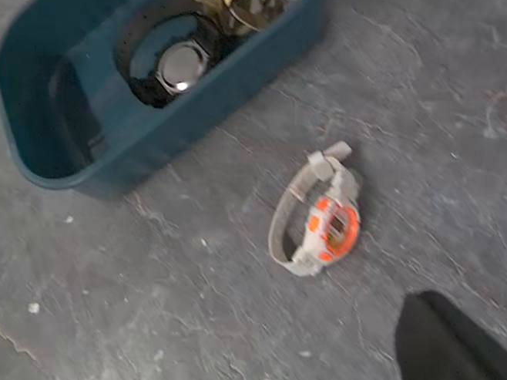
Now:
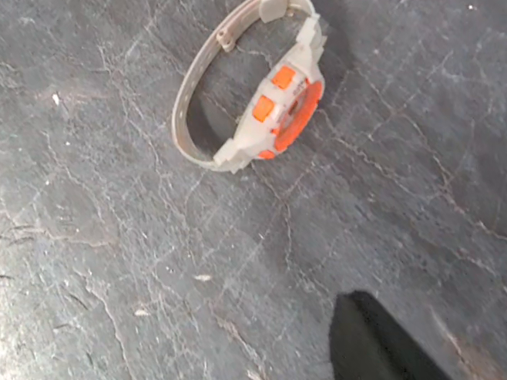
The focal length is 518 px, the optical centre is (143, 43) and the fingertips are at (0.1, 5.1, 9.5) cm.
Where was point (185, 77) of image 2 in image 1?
[274, 217]
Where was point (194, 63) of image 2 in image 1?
[279, 208]
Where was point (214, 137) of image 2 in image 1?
[294, 249]
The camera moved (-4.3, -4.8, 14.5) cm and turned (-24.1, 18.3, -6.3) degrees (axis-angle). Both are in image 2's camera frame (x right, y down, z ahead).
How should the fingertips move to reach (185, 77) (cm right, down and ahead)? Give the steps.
In image 1: (274, 217)
Lens distortion: small
Without the rotation = (274, 217) rotated by (24.1, -18.3, 6.3) degrees = (95, -7)
Parallax in x = 95 - 185 = -90 px
Pixels from centre = 95 - 143 = -48 px
Depth = (focal length · move right - pixels from centre · move ahead) / parallax = (518 · (-4.3) - (-48) · 14.5) / (-90) = (-2227.4 - (-696)) / (-90) = -1531.4 / (-90) = 17.0 cm
Right of the camera = (x - centre x) · depth / focal length = (185 - 143) · 17.0 / 518 = 1.4 cm
Down from the camera = (y - centre y) · depth / focal length = (77 - 43) · 17.0 / 518 = 1.1 cm
From the fingertips = (right, down, depth) - fingertips = (1.4, 1.1, 17.0) - (0.1, 5.1, 9.5) = (1.3, -4.0, 7.5) cm
Between the fingers? no
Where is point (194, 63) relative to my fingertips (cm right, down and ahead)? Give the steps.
In image 1: (279, 208)
Lens distortion: small
Without the rotation = (279, 208) rotated by (24.1, -18.3, 6.3) degrees = (101, -14)
Parallax in x = 101 - 194 = -93 px
Pixels from centre = 101 - 143 = -42 px
Depth = (focal length · move right - pixels from centre · move ahead) / parallax = (518 · (-4.3) - (-42) · 14.5) / (-93) = (-2227.4 - (-609)) / (-93) = -1618.4 / (-93) = 17.4 cm
Right of the camera = (x - centre x) · depth / focal length = (194 - 143) · 17.4 / 518 = 1.7 cm
Down from the camera = (y - centre y) · depth / focal length = (63 - 43) · 17.4 / 518 = 0.7 cm
From the fingertips = (right, down, depth) - fingertips = (1.7, 0.7, 17.4) - (0.1, 5.1, 9.5) = (1.6, -4.4, 7.9) cm
Between the fingers? no
